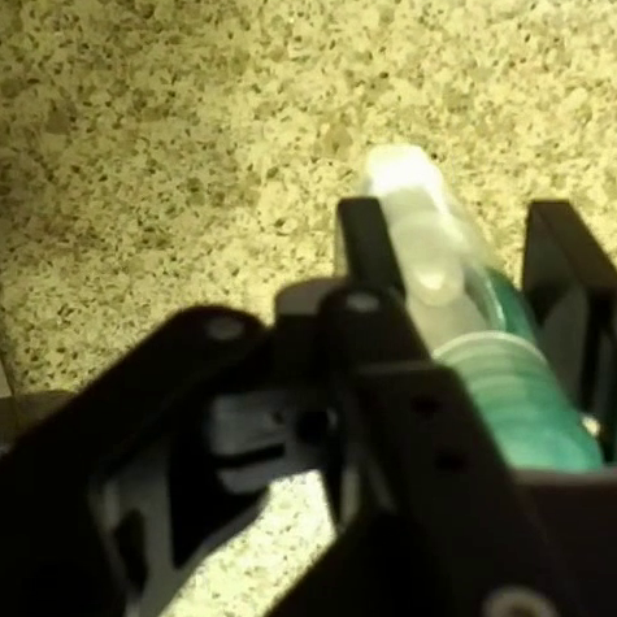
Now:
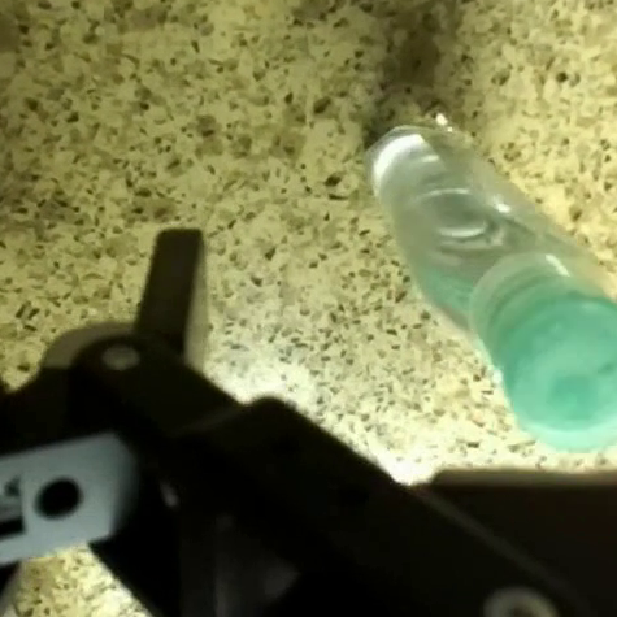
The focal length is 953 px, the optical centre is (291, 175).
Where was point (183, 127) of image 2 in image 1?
[178, 186]
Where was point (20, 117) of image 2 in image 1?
[67, 177]
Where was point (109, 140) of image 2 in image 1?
[127, 194]
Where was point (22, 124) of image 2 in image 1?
[68, 182]
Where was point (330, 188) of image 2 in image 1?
[277, 228]
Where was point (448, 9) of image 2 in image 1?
[357, 111]
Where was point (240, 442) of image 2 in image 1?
on the gripper
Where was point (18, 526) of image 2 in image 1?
on the gripper
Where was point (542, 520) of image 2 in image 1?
on the gripper
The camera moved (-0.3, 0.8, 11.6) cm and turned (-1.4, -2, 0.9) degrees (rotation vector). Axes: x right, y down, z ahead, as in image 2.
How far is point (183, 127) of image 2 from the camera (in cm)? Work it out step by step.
In image 1: (178, 186)
Lens distortion: small
Corrected for the turn = (178, 186) rotated by (1.4, 2, -0.9) degrees = (212, 164)
Shift in y = 164 − 127 = 37 px
Pixels from centre = 164 − 175 = -11 px
Depth = (focal length × move down − pixels from centre × move ahead) ÷ shift = (953 × 0.8 − (-11) × 11.6) ÷ 37 = (762.4 − (-127.6)) ÷ 37 = 890 ÷ 37 = 24.1 cm
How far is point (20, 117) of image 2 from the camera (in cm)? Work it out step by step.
In image 1: (67, 177)
Lens distortion: small
Corrected for the turn = (67, 177) rotated by (1.4, 2, -0.9) degrees = (102, 157)
Shift in x = 102 − 20 = 82 px
Pixels from centre = 102 − 291 = -189 px
Depth = (focal length × move right − pixels from centre × move ahead) ÷ shift = (953 × (-0.3) − (-189) × 11.6) ÷ 82 = (-285.9 − (-2192.4)) ÷ 82 = 1906.5 ÷ 82 = 23.2 cm
